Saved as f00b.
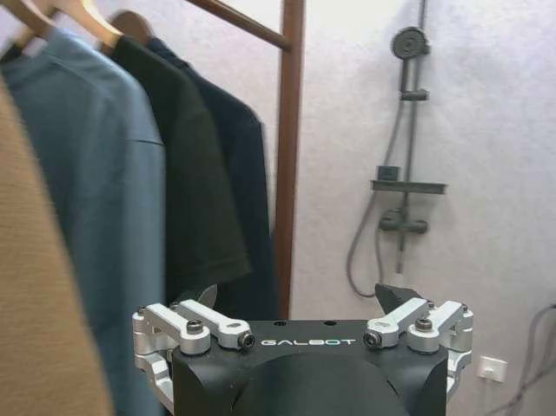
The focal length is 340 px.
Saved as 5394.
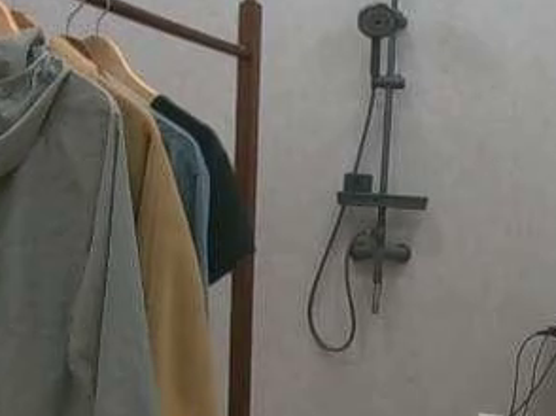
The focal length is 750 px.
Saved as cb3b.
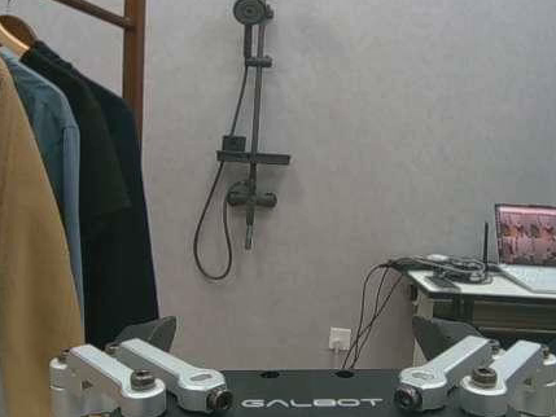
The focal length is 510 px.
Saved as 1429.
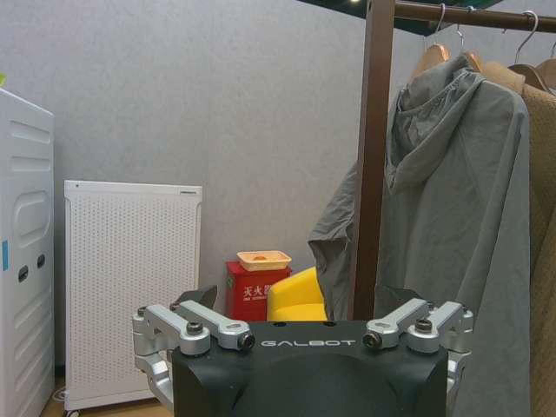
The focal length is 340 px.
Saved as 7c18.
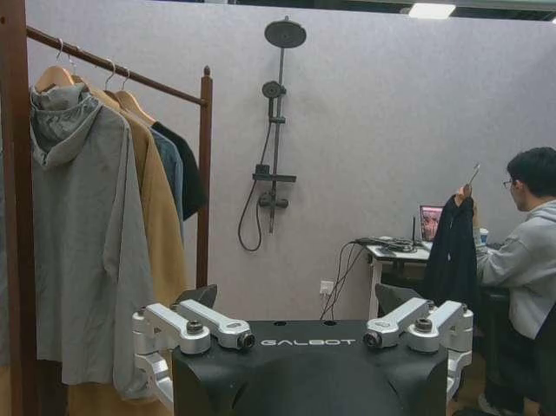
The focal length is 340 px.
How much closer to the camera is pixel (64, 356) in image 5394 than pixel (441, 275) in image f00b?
1.5ft

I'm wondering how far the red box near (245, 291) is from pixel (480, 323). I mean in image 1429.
roughly 4.1ft

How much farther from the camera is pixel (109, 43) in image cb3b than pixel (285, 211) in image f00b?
3.9ft

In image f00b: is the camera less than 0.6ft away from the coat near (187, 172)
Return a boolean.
false

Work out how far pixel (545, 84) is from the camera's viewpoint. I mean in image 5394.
roughly 7.4ft

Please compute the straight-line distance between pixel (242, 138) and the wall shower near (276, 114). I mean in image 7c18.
roughly 0.9ft

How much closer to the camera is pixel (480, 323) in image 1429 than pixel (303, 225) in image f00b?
3.9ft

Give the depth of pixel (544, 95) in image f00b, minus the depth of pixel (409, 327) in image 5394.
-3.6ft

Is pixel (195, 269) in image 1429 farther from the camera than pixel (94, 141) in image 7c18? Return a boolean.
true

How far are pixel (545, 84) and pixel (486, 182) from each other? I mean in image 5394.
roughly 1.2ft

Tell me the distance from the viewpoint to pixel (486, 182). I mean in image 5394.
roughly 7.6ft

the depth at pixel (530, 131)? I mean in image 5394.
roughly 7.5ft

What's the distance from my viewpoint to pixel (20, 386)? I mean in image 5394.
roughly 3.2ft

